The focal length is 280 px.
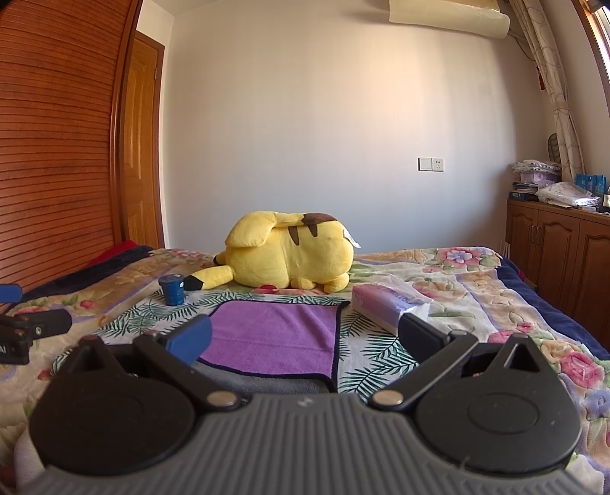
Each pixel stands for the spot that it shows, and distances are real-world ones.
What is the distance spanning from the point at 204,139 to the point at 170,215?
25.56 inches

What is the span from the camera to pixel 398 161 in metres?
1.666

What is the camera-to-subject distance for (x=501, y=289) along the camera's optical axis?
70.9cm

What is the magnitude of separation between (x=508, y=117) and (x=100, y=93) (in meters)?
2.335

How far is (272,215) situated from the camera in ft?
2.753

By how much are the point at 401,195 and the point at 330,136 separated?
58.9cm

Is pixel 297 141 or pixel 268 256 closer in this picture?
pixel 268 256

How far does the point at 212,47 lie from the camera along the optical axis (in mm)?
1655

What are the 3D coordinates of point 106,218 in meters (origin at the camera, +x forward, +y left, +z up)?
(0.899, 0.785, 0.125)

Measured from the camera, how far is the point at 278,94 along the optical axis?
1688 mm

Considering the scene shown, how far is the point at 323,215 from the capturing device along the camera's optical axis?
33.22 inches

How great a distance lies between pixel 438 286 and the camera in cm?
77.0

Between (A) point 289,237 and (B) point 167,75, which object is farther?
(B) point 167,75

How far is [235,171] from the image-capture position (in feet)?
6.091

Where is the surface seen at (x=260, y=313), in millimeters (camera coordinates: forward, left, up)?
(601, 101, -139)

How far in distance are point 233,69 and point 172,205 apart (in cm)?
112.3

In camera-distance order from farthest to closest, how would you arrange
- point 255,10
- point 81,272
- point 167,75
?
1. point 167,75
2. point 255,10
3. point 81,272

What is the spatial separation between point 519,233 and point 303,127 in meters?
1.568

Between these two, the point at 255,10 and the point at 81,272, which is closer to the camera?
the point at 81,272

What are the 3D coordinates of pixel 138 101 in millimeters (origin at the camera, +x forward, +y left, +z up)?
(1548, 1207, 1062)

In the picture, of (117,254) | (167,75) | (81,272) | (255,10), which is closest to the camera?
(81,272)

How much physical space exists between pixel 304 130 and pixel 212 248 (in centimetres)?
107.4

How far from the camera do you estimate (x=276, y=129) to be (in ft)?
5.734
